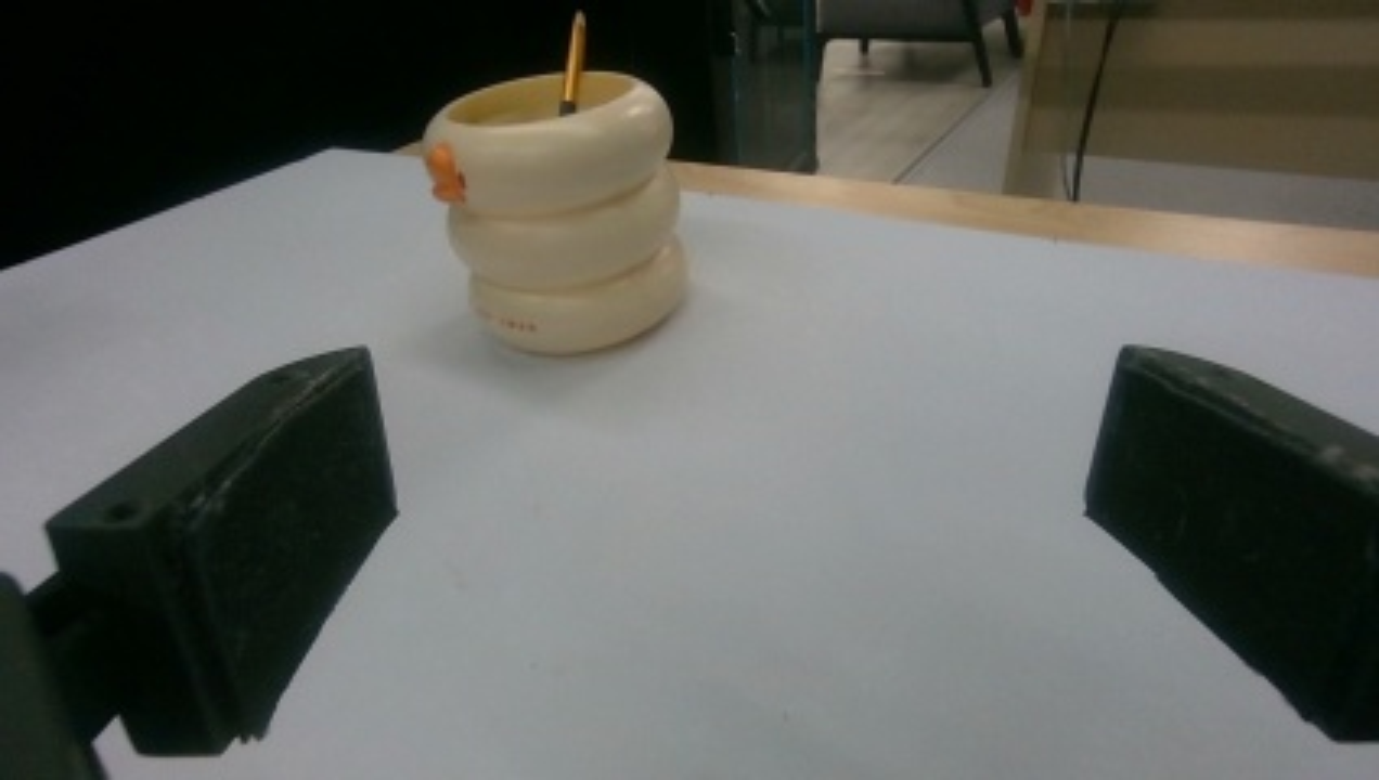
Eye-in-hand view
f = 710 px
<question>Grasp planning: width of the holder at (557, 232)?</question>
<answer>9.5 centimetres.</answer>
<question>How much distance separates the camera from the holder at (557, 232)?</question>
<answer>27.4 centimetres.</answer>
